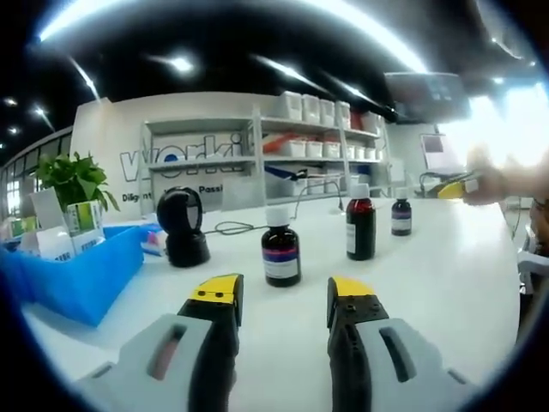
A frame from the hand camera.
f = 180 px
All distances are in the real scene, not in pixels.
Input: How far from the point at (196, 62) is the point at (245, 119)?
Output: The estimated distance from the point at (196, 62) to the point at (245, 119) is 1.26 m.
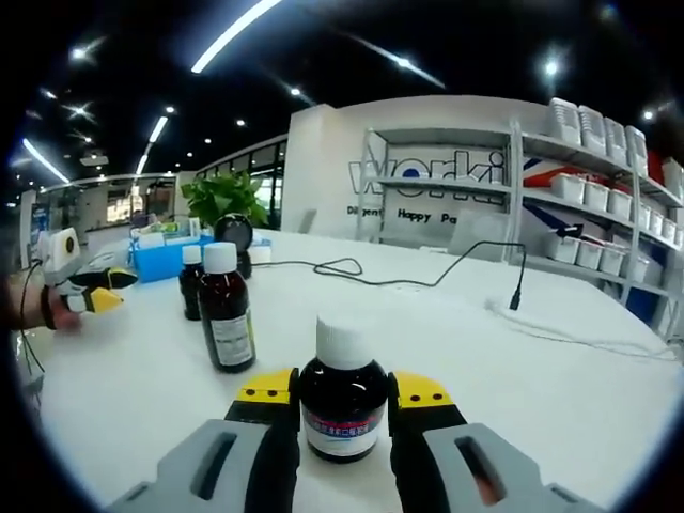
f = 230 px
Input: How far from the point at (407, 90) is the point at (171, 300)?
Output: The estimated distance from the point at (407, 90) to the point at (171, 300) is 3.23 m.
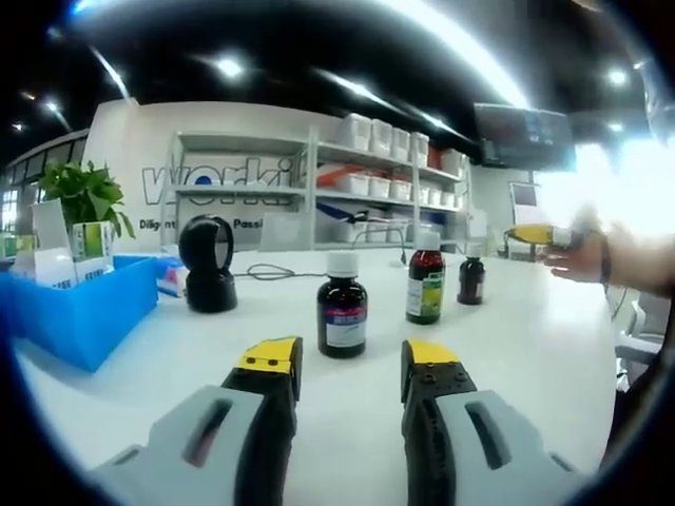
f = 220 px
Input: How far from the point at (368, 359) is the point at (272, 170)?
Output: The estimated distance from the point at (368, 359) to the point at (272, 170) is 2.49 m.
